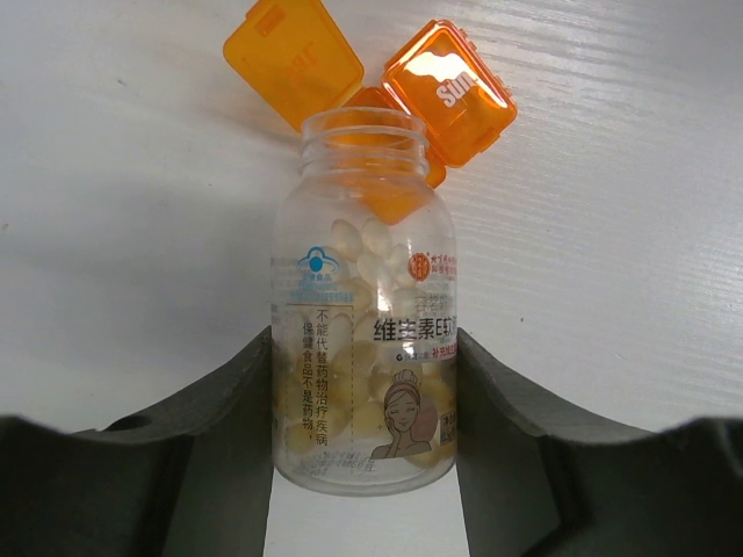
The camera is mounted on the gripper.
* **the tilted bottle near <363, 302> longest dimension:** 0.094m
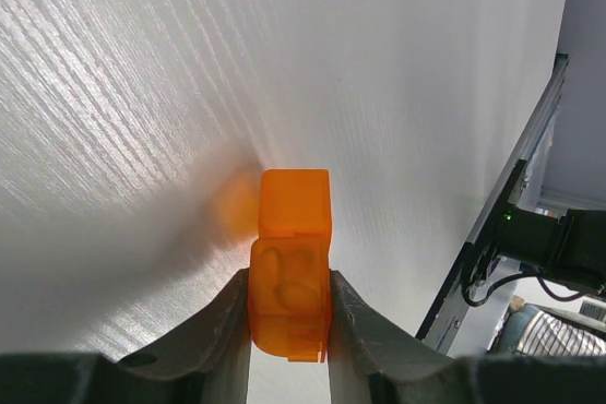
* **the orange box near <294, 258> longest dimension:** 0.062m
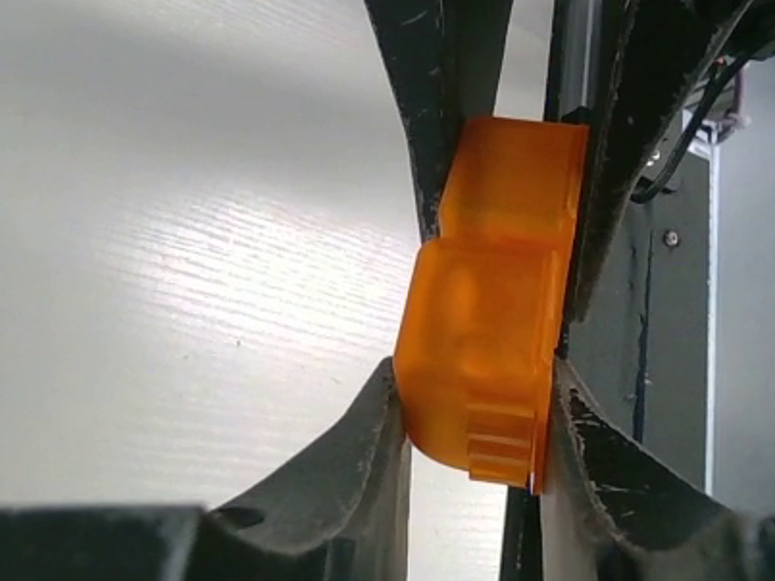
* **the small orange translucent plastic box near <485, 339> longest dimension:** 0.064m
